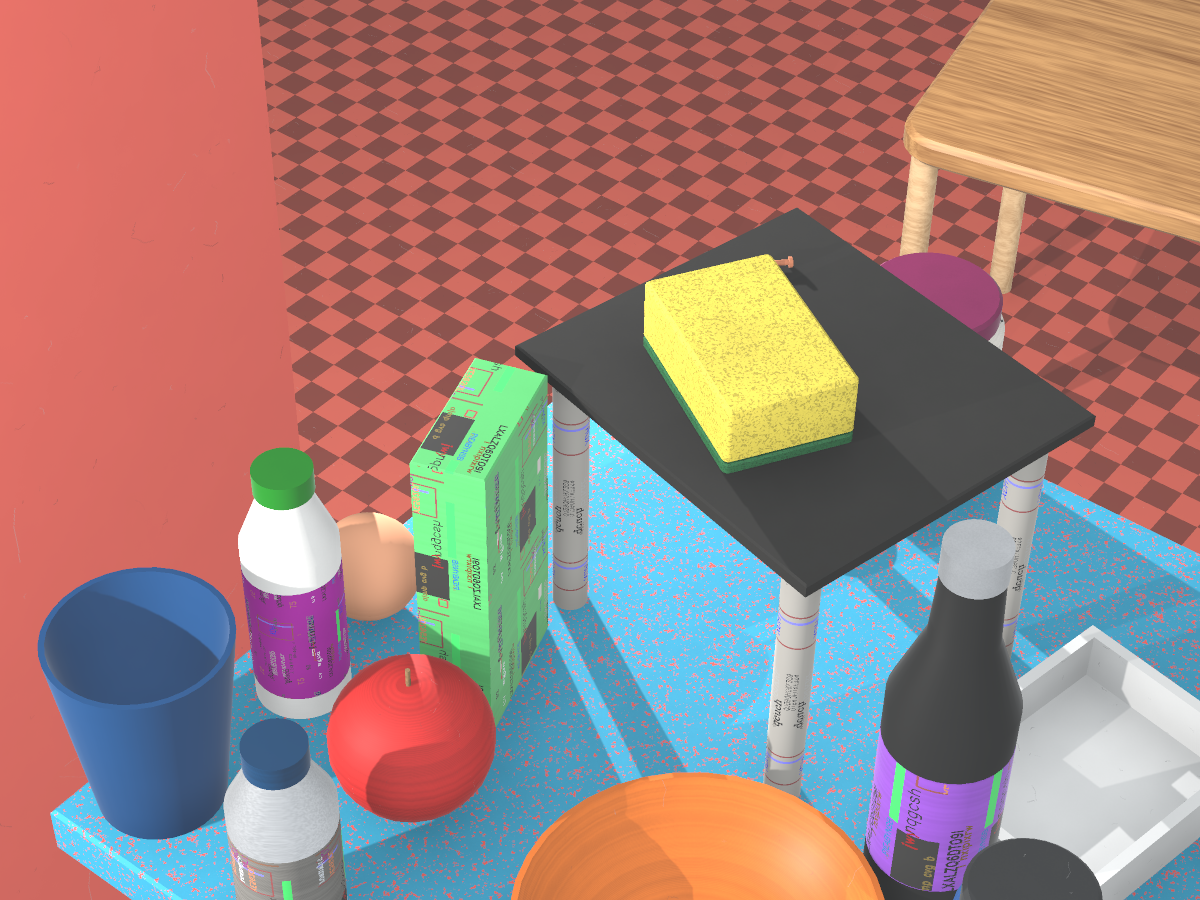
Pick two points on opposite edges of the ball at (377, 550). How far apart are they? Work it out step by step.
True span ≈ 5.4 cm
Opposite edges: (373, 513), (384, 617)
Apparent span = √((384 - 373)² + (617 - 513)²) = 105 px
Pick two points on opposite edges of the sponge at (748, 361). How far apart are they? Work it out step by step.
True span ≈ 7.5 cm
Opposite edges: (680, 404), (816, 320)
Apparent span = √((816 - 680)² + (404 - 320)²) = 160 px
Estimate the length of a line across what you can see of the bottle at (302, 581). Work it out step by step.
True span ≈ 4.9 cm
Opposite edges: (243, 587), (343, 578)
Apparent span = √((343 - 243)² + (587 - 578)²) = 100 px
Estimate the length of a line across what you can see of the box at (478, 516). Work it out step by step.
True span ≈ 16.2 cm
Opposite edges: (478, 359), (478, 684)
Apparent span = 684 - 359 = 325 px
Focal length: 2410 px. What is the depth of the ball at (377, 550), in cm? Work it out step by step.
Distance from the camera = focal length × true span / apparent span = 2410 × 5.4 / 105 = 123.9 cm
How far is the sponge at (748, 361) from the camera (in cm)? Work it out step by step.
Distance from the camera = focal length × true span / apparent span = 2410 × 7.5 / 160 = 113.0 cm
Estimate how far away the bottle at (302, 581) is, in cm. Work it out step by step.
Distance from the camera = focal length × true span / apparent span = 2410 × 4.9 / 100 = 118.1 cm
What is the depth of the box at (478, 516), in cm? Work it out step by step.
Distance from the camera = focal length × true span / apparent span = 2410 × 16.2 / 325 = 120.1 cm
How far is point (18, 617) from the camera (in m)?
1.675
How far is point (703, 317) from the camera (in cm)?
113.1
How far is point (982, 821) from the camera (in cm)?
106.9
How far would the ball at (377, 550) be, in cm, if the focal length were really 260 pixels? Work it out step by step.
Distance from the camera = focal length × true span / apparent span = 260 × 5.4 / 105 = 13.4 cm
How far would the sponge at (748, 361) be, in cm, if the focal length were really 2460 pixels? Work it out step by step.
Distance from the camera = focal length × true span / apparent span = 2460 × 7.5 / 160 = 115.3 cm
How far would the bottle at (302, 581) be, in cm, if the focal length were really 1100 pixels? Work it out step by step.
Distance from the camera = focal length × true span / apparent span = 1100 × 4.9 / 100 = 53.9 cm
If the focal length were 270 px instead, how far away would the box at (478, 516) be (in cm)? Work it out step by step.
Distance from the camera = focal length × true span / apparent span = 270 × 16.2 / 325 = 13.5 cm
